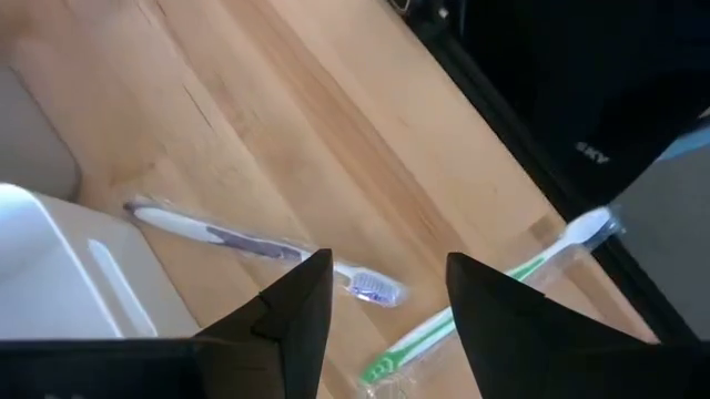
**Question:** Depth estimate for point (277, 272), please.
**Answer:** It's roughly 22.9 centimeters from the lens.

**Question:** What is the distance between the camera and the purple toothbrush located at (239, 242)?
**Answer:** It's 22.8 centimeters away.

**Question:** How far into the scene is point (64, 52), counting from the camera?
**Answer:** Looks like 24.7 centimeters.

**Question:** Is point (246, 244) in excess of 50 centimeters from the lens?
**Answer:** nope

